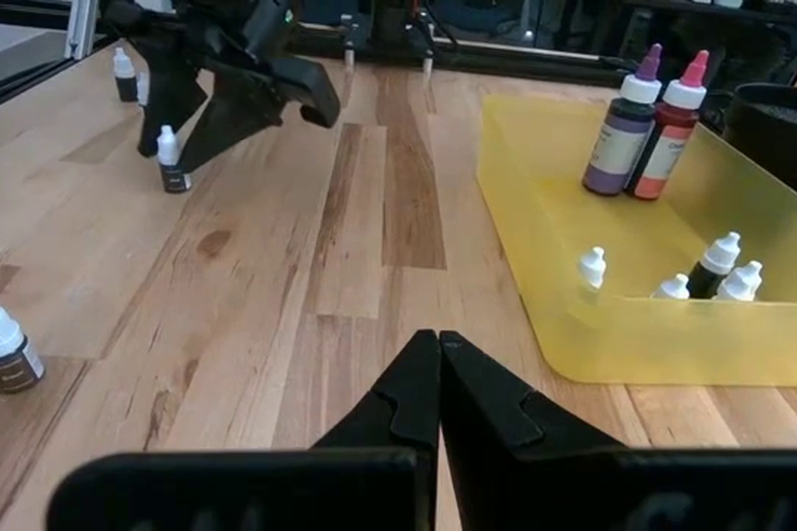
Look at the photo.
Which direction, left or right, would you tug the red bottle @ <675, 117> to get it farther from the middle of the image?
Right.

Which side of the frame should the arm head for if it wants to avoid the yellow tray @ <619, 338>: right or left?
Left.

